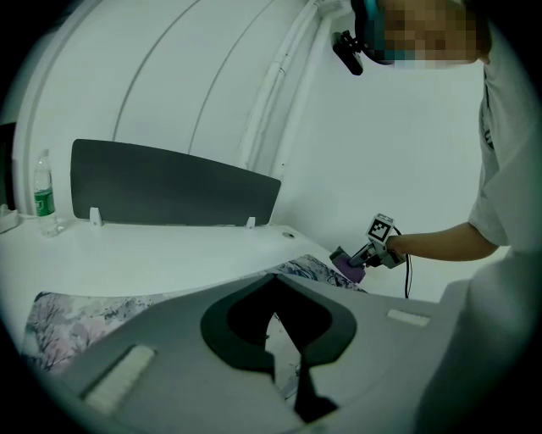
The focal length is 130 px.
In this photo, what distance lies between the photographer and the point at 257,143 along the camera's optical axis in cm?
52.4

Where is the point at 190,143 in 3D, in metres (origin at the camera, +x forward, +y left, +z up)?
(0.413, 0.327, 0.276)

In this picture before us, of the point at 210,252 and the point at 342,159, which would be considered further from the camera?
the point at 342,159

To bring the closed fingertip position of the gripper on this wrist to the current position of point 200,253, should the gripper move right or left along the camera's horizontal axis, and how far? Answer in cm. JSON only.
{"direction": "left", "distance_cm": 21.4}

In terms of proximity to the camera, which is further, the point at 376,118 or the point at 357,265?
the point at 376,118

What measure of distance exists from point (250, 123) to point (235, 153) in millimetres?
153

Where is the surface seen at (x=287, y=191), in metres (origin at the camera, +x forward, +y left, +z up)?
(0.805, -0.091, 0.139)

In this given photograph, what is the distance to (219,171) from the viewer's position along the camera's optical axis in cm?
41.4

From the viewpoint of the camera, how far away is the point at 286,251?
1.620 ft

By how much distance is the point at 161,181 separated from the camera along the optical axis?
1.014 feet

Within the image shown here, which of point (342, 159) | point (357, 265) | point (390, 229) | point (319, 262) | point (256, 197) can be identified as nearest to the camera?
point (390, 229)

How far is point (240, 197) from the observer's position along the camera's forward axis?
1.678 feet

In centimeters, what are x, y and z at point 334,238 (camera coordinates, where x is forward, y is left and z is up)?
(64.1, -32.7, -13.4)

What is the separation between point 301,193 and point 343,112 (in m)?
0.567

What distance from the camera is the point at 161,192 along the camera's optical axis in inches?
12.63

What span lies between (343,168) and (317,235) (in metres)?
0.398

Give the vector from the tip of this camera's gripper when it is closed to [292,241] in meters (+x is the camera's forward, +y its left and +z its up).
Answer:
(0.498, -0.086, -0.080)

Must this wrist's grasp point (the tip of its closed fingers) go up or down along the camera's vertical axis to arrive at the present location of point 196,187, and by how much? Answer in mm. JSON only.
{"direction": "up", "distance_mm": 141}

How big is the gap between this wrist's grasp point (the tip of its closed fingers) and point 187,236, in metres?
0.390

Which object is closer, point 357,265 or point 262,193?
point 357,265

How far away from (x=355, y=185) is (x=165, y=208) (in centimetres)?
81.5

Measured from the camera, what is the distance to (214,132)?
0.456 metres

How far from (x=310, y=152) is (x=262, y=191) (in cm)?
42.6

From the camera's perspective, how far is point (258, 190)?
0.548 m

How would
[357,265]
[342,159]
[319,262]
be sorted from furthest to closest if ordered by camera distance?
[342,159] > [319,262] > [357,265]

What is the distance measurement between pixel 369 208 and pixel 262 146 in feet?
2.044

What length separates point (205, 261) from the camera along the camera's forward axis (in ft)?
0.993
